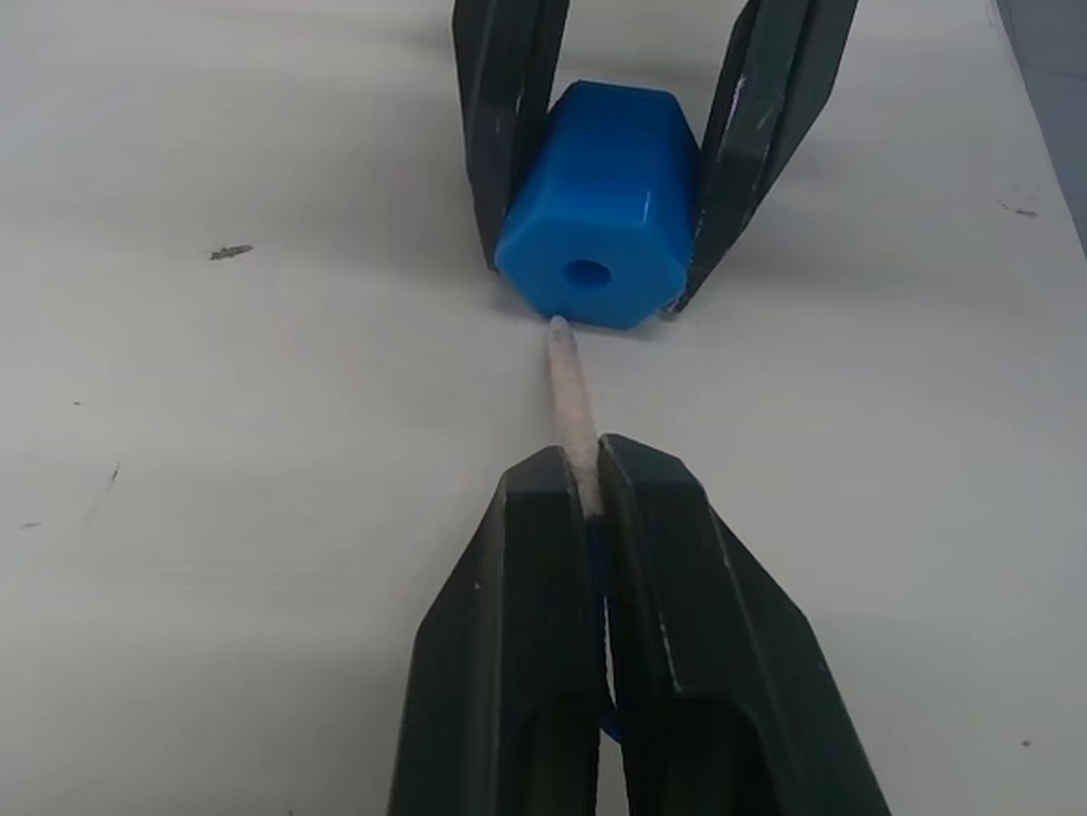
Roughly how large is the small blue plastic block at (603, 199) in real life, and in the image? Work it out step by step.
Physical size ≈ 3.9 cm
Opposite edges: (581, 320), (625, 86)
Apparent size = √((625 - 581)² + (320 - 86)²) = 238 px
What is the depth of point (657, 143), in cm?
11.3
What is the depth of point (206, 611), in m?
0.095
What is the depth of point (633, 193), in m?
0.105
